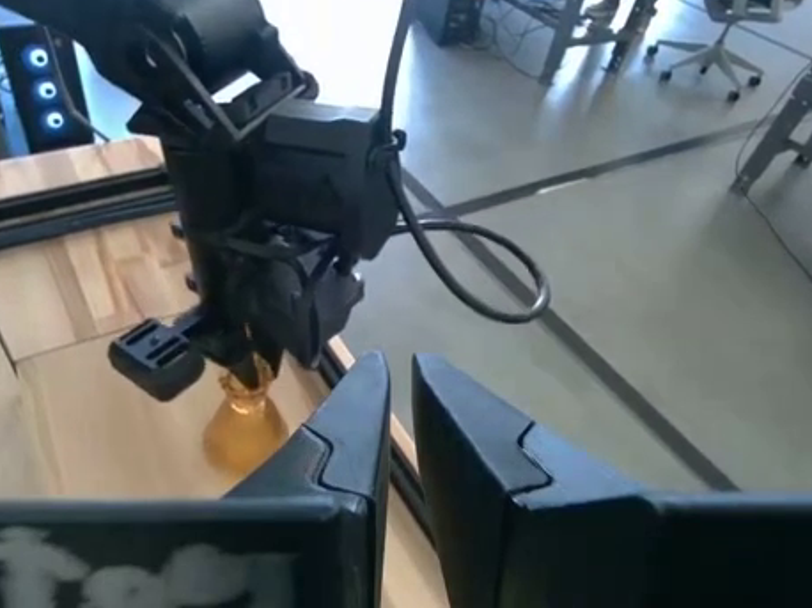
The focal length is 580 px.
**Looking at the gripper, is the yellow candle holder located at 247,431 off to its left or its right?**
left

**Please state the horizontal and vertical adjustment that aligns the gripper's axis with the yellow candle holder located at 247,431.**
left by 0.102 m; down by 0.226 m

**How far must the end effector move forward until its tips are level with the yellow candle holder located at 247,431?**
0.307 m

